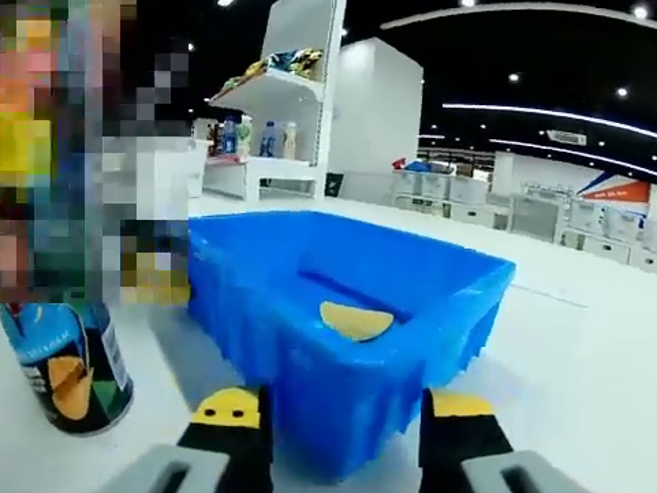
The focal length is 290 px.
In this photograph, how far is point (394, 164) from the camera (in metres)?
2.734

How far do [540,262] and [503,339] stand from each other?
39.7cm

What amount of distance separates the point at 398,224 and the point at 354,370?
0.725 meters

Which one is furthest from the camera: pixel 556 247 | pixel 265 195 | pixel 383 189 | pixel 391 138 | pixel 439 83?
pixel 439 83

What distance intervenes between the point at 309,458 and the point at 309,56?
4.558 feet

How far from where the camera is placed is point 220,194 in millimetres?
1230

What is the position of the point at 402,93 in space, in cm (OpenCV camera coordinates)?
(84.6, -182.1, 299.6)

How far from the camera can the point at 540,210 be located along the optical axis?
1693 millimetres

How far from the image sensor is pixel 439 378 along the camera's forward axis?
121 millimetres

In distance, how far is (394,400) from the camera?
8.8 centimetres

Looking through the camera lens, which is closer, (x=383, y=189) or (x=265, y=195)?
(x=265, y=195)

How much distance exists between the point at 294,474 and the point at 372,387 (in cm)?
6.8

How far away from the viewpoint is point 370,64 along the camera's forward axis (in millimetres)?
2560

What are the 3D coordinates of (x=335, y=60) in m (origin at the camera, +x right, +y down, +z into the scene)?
(0.018, -0.863, 1.140)

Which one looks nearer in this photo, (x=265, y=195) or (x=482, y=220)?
(x=265, y=195)

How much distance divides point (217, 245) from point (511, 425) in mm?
267

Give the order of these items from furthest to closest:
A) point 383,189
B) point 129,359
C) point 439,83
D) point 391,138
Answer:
point 439,83 > point 391,138 > point 383,189 > point 129,359

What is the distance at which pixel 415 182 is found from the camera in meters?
2.586

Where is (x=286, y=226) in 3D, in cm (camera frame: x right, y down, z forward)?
(-4.5, -2.2, 30.2)

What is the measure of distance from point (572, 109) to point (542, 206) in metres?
3.235

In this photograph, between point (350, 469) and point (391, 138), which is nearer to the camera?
point (350, 469)

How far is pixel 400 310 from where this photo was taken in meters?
0.243

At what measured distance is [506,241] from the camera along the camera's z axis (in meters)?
0.696
